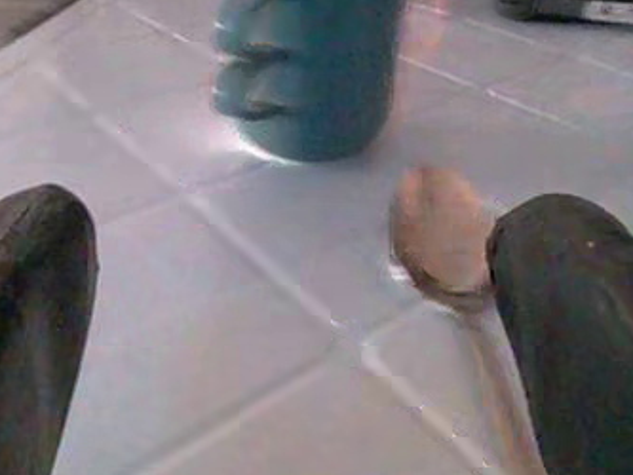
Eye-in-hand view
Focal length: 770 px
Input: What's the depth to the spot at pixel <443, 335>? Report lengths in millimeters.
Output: 240 millimeters
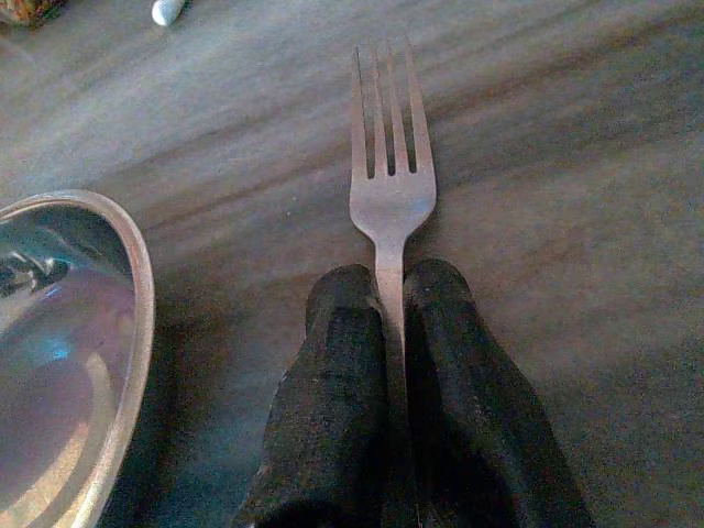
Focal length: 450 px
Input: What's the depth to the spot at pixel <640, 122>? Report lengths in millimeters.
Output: 101 millimeters
